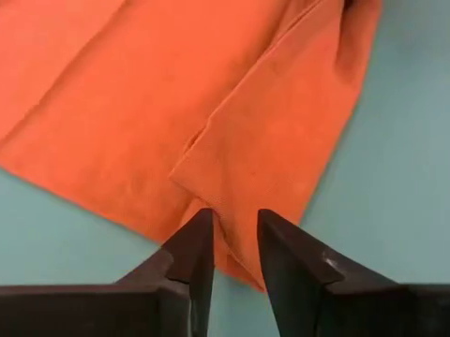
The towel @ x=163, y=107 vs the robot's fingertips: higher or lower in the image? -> In the image, the towel @ x=163, y=107 appears higher than the robot's fingertips.
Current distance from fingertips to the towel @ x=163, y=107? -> Something like 10.8 centimetres.
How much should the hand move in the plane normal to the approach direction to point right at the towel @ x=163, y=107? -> It's 3.8 centimetres to the left and 2.8 centimetres up in the gripper's frame.
